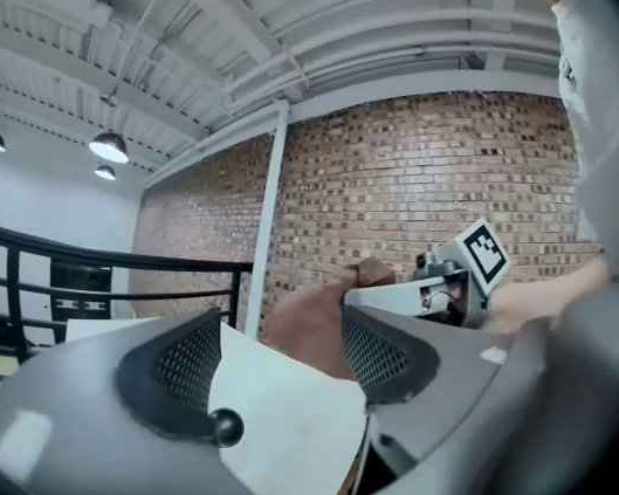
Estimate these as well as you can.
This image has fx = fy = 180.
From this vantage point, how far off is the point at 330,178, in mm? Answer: About 1273 millimeters.
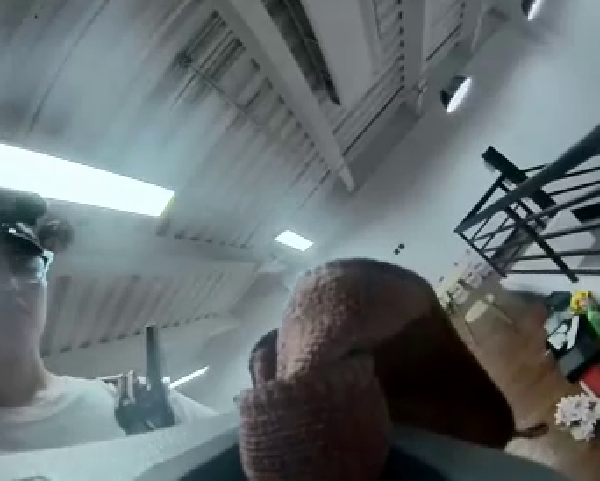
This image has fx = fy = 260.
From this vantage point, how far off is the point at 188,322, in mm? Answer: About 4089 millimeters.
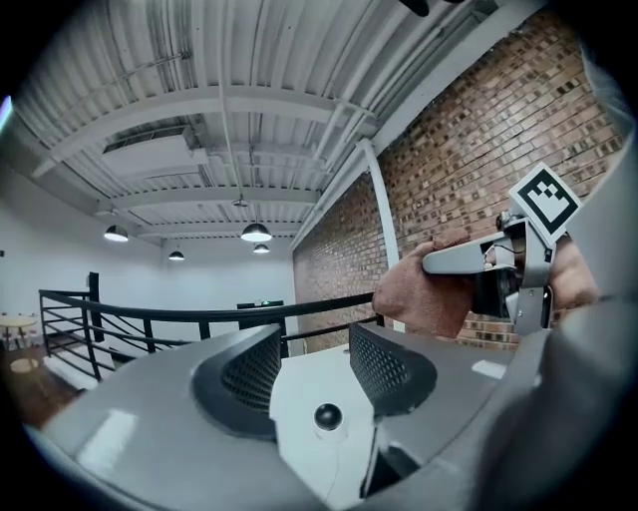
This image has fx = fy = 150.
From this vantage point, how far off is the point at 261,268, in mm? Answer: About 5591 millimeters.
